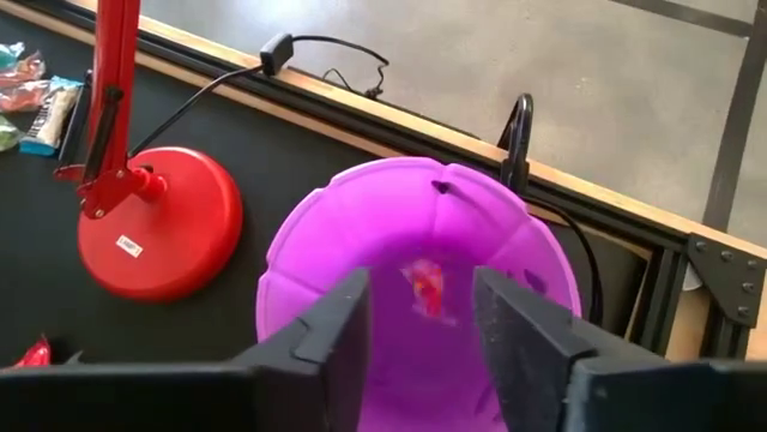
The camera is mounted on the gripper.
Measured end to end, the red candy is approximately 4.8 cm.
The purple basket has a depth from the camera of 33.7 cm.
The width across the red candy works out to 2.7 cm.
The red candy is at a depth of 33.8 cm.
From the red candy at [422, 288] to the purple basket at [408, 240] it is 4.3 cm.
